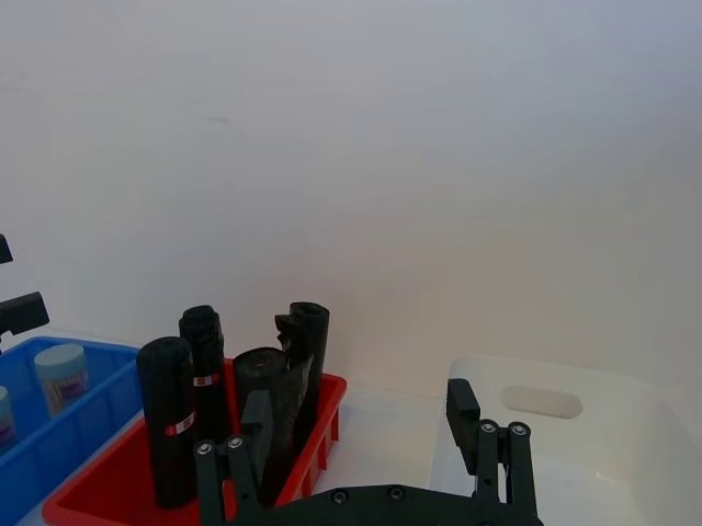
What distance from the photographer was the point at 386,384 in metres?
0.60

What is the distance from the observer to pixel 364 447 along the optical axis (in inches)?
19.53

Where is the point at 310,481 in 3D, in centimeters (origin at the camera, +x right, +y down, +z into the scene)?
(-3.6, 20.8, 40.9)

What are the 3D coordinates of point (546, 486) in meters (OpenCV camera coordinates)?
(0.201, 0.227, 0.436)

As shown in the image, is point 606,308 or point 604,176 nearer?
point 604,176

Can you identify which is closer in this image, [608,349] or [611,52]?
[611,52]

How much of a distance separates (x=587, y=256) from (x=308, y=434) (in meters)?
0.36

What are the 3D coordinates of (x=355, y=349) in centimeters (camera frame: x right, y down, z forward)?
(0.9, 11.9, 60.1)

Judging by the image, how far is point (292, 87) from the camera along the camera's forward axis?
1.681ft

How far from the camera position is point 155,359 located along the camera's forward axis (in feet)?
1.17

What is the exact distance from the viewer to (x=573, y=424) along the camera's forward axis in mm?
450

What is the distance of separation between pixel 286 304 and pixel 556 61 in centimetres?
43.2

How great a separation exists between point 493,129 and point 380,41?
157mm

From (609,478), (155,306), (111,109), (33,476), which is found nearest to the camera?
(33,476)

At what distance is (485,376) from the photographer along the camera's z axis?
0.46 m

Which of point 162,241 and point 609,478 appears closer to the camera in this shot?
point 609,478

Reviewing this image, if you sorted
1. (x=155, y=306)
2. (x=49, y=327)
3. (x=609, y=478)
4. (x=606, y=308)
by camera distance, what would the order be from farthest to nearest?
1. (x=49, y=327)
2. (x=155, y=306)
3. (x=606, y=308)
4. (x=609, y=478)

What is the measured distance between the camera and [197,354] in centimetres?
43.9

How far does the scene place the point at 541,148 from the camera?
458 mm

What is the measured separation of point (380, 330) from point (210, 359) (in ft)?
0.75

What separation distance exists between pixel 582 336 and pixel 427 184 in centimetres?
25.8

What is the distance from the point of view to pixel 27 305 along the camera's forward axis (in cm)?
33.3

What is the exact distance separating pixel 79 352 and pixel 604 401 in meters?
0.59
